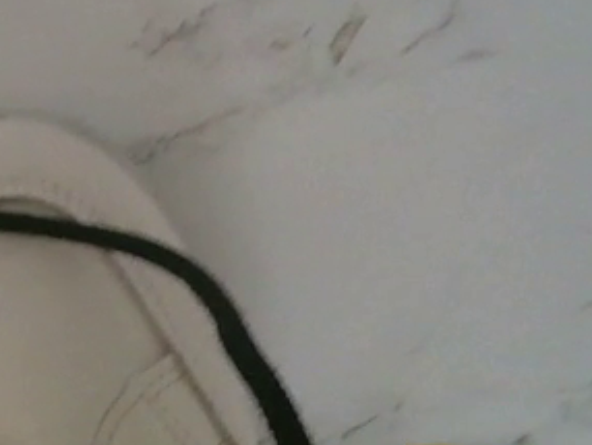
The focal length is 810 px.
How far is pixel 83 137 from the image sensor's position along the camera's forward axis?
7.74 inches

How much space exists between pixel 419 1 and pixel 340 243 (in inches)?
2.64

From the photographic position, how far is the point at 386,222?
203 mm

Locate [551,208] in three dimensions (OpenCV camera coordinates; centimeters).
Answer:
(6.2, -0.3, 20.9)

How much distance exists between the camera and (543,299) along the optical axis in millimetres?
205

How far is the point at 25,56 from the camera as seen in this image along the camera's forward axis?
0.199 meters

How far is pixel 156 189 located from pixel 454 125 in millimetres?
76

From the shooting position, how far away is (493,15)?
21.8 cm

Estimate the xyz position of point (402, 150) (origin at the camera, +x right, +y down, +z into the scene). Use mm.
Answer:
(26, -18, 207)

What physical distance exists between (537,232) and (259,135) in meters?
0.072

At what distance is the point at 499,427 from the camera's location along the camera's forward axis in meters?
0.197

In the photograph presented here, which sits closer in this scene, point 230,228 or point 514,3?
point 230,228

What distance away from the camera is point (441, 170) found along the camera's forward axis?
0.208 m

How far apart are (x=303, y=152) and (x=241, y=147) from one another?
0.050 feet

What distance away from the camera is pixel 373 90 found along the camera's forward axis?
8.24 inches

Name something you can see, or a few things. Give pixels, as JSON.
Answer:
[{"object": "black laces", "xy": [23, 226]}]

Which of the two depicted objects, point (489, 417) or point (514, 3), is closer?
point (489, 417)
